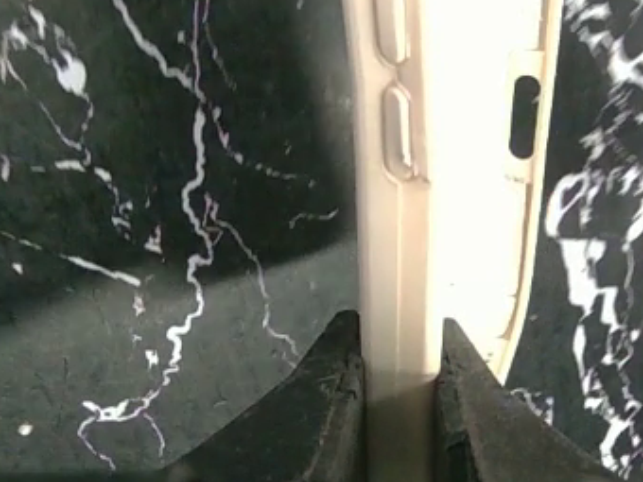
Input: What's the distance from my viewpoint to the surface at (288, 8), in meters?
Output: 0.19 m.
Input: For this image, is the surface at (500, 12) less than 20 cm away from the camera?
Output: Yes.
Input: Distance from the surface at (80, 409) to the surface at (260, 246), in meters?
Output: 0.06 m.
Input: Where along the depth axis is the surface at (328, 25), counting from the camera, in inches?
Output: 8 in.
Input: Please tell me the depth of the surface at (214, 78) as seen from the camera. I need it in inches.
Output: 7 in.
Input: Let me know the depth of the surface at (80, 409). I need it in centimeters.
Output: 20 cm.
